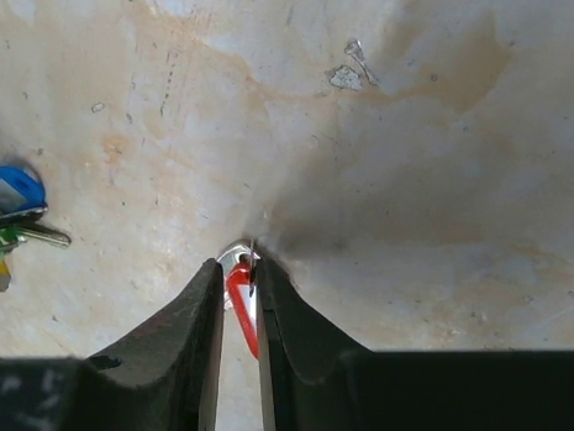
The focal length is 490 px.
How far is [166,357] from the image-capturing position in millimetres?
74

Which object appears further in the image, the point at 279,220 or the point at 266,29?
the point at 279,220

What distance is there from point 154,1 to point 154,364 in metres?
0.10

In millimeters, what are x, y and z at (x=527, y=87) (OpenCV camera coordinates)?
(50, -27, 103)

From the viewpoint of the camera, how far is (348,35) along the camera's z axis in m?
0.11

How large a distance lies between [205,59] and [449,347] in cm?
10.8

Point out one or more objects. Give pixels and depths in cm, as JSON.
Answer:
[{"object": "red tag", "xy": [246, 298], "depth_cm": 16.6}]

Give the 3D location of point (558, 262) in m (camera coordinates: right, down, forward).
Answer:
(0.064, 0.011, 0.119)

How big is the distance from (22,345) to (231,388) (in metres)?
0.15

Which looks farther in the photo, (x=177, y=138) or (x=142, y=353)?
(x=177, y=138)

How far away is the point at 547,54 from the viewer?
9.8 cm

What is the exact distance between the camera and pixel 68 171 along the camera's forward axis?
0.585 feet

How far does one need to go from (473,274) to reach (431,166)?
32 millimetres

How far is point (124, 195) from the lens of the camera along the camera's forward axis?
0.564 feet

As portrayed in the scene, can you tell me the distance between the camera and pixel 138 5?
0.13 meters

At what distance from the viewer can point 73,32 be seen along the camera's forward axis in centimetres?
14.4

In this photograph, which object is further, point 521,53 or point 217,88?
point 217,88

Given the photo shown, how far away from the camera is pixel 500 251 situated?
12.4 cm
